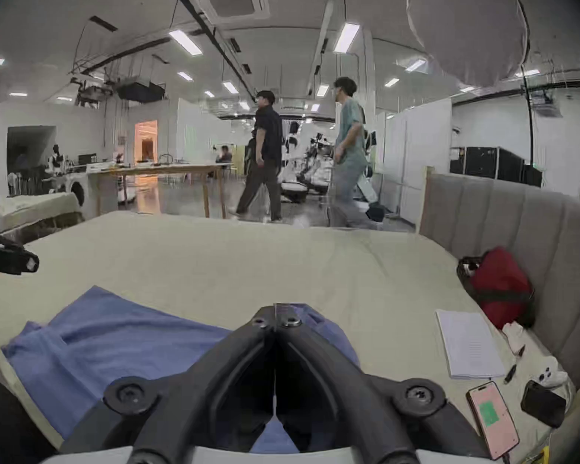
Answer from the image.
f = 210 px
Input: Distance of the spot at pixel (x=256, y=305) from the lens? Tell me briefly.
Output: 0.47 metres.
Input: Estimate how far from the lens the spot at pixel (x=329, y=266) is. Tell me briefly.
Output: I'd say 0.69 metres.
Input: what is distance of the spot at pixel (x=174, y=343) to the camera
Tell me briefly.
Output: The depth is 0.32 metres.
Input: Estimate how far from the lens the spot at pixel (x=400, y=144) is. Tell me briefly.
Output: It's 2.99 metres away.
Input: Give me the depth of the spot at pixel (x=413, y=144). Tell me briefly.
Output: The camera is 2.63 metres from the spot at pixel (x=413, y=144).
